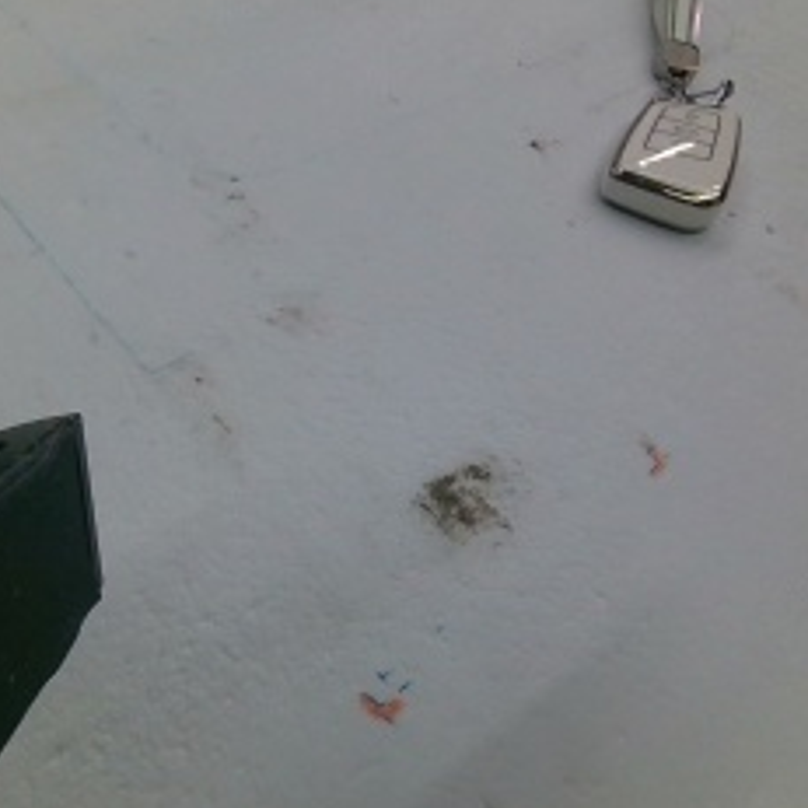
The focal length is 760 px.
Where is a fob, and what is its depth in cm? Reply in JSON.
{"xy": [666, 180], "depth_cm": 25.6}
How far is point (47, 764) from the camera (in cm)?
14.4
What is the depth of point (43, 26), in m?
0.297
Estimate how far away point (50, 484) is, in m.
0.083
